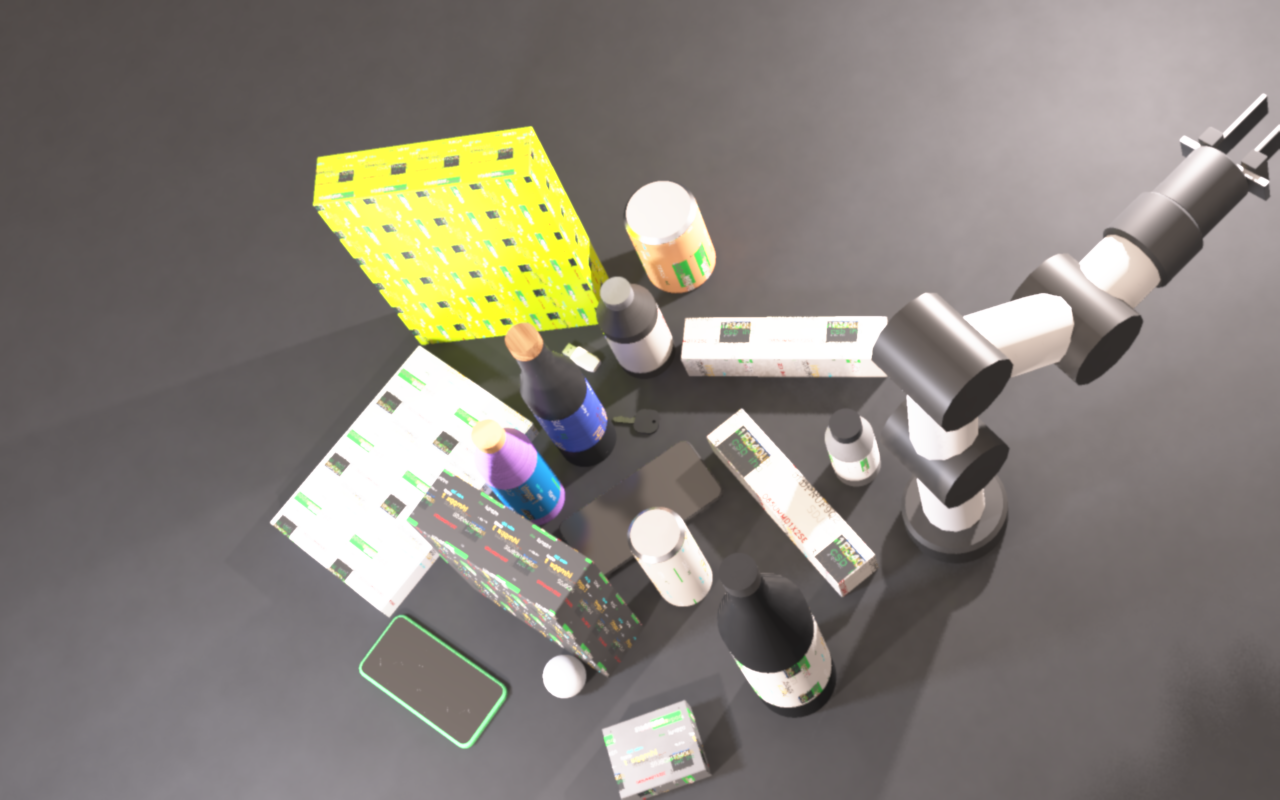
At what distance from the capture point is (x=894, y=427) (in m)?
1.376

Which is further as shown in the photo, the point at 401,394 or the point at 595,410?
the point at 401,394

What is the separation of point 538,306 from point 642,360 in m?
0.127

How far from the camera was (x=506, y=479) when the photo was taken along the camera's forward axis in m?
1.530

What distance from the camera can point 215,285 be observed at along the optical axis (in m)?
1.852

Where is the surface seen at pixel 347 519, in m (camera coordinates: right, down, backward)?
(-0.296, 0.121, -1.658)

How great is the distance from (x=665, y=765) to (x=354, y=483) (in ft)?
1.463

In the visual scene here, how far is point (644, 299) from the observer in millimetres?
1591

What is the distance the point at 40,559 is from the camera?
5.748 ft

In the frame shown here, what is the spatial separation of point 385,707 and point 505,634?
0.136 meters

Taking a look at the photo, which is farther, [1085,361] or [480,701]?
[480,701]

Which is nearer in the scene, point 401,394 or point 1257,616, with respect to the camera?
point 1257,616

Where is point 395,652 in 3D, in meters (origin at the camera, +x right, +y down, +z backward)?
(-0.239, 0.247, -1.602)

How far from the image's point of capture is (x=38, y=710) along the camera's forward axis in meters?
1.676

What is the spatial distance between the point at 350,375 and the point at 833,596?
0.581 meters

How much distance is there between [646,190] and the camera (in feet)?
5.376

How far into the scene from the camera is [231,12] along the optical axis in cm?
202.3
